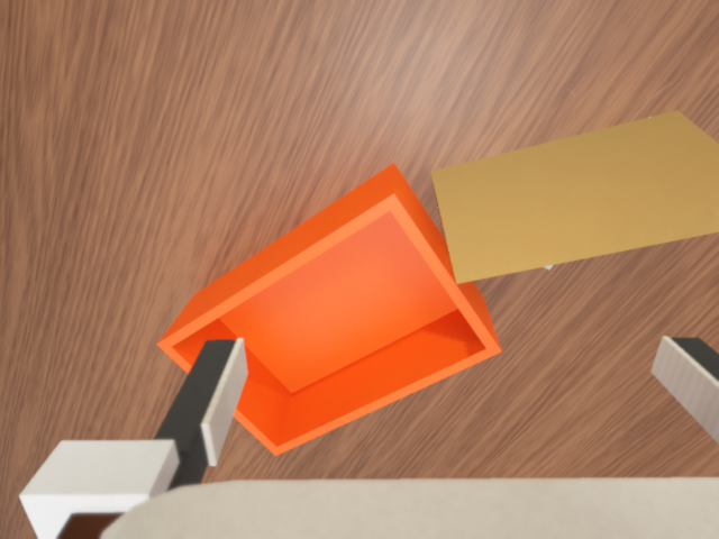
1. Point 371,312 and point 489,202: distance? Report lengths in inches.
roughly 3.9 inches
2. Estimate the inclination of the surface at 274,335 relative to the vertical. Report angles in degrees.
roughly 90°
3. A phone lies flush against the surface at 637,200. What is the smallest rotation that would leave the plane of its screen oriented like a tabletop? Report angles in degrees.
roughly 74°
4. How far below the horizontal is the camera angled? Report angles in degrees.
roughly 62°
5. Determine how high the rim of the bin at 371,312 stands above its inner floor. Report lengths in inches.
roughly 1.7 inches
